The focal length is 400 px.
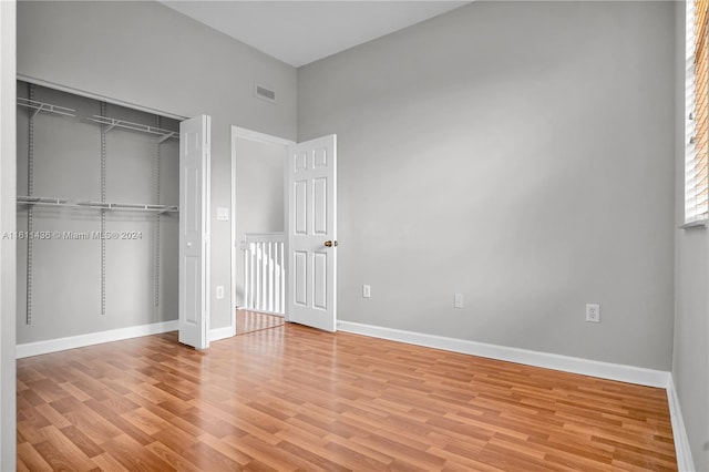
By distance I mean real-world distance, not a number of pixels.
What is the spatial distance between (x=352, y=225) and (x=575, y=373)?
2455mm

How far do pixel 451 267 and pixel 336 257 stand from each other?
1286 millimetres

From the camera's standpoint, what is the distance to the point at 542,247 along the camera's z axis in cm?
309

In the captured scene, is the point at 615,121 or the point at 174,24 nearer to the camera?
the point at 615,121

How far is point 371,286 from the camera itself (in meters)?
4.16

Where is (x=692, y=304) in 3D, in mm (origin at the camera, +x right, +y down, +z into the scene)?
(1405, 283, 1641)

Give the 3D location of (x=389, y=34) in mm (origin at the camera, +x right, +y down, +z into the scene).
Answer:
(359, -2071, 4070)

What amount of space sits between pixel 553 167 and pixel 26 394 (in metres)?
3.94

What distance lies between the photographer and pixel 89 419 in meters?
2.15

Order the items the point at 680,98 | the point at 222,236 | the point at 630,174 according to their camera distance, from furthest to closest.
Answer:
the point at 222,236
the point at 630,174
the point at 680,98

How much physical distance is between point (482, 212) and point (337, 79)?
2320 millimetres

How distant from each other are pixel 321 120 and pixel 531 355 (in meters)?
3.28

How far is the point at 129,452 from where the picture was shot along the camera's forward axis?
181cm

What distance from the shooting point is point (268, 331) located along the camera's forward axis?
4.32 meters

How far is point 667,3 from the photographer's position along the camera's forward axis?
8.68 ft

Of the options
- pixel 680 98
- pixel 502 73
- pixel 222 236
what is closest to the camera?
pixel 680 98

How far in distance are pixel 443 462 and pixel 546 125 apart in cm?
255

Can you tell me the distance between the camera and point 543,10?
10.2 ft

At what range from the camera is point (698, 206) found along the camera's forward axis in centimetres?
174

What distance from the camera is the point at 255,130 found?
14.4 ft

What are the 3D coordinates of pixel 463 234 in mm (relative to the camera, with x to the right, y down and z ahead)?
(970, -15, 3514)

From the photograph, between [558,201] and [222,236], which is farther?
[222,236]
